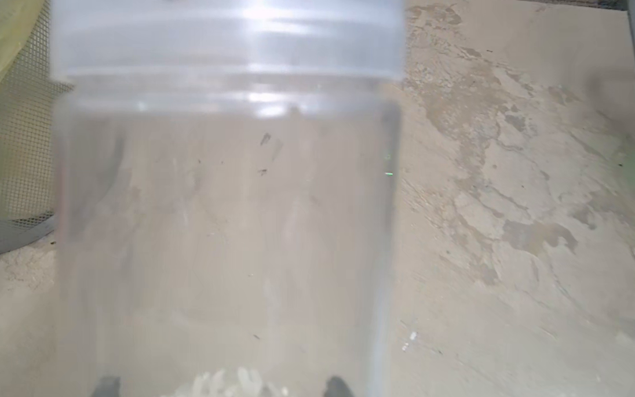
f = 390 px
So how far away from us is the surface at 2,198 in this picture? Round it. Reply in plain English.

The distance between the lens and the surface at 2,198 is 27 cm.

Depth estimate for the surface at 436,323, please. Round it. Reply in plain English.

Relative to the camera, the surface at 436,323 sits at a depth of 31 cm.

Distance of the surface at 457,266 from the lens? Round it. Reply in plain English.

In this image, the depth of the surface at 457,266 is roughly 33 cm.

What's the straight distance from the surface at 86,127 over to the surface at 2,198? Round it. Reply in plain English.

The distance separating the surface at 86,127 and the surface at 2,198 is roughly 32 cm.

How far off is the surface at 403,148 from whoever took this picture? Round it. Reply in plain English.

Judging by eye, the surface at 403,148 is 40 cm from the camera.

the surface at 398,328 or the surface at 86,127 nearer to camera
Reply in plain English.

In this photo, of the surface at 398,328 and the surface at 86,127, the one closer to the camera is the surface at 86,127.

